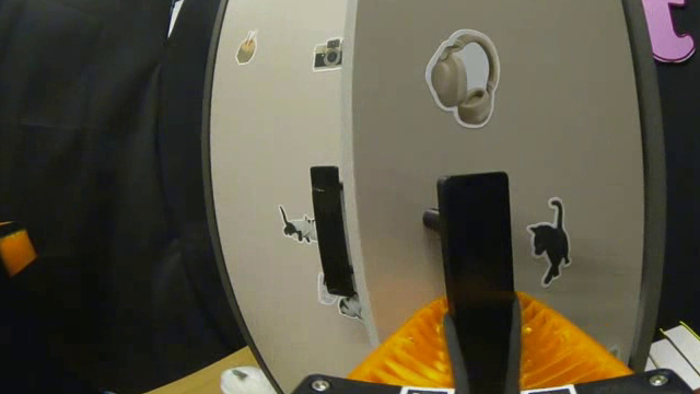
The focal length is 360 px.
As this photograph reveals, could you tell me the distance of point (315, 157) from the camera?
0.377 meters

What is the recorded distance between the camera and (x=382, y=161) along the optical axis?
0.534 ft

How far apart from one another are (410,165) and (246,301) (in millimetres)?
435

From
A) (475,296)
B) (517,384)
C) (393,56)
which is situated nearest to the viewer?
(517,384)

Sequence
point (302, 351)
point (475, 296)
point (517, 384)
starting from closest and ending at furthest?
1. point (517, 384)
2. point (475, 296)
3. point (302, 351)

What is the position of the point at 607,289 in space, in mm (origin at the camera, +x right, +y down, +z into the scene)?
(193, 97, 217)

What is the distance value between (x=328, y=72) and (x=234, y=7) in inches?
9.50

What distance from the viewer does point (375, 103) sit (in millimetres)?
159

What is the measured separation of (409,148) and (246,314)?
47.1 centimetres

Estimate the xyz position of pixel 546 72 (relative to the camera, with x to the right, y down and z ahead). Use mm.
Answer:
(122, -89, 182)

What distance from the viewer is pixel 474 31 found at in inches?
6.61

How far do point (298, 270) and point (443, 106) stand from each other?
31.2 centimetres

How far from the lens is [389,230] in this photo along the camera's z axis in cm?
16.6

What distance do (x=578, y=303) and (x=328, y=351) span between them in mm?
337

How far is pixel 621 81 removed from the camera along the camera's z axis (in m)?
0.200

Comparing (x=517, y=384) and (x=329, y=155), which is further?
(x=329, y=155)

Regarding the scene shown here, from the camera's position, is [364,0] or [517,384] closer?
[517,384]

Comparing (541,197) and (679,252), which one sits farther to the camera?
(679,252)

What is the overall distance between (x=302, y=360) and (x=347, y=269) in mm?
257

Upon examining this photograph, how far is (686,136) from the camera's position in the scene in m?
0.509

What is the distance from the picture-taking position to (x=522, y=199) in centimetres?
18.6

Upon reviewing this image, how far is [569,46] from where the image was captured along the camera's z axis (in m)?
0.185

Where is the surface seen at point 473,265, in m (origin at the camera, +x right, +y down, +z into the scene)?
(0.044, 0.030, 0.125)
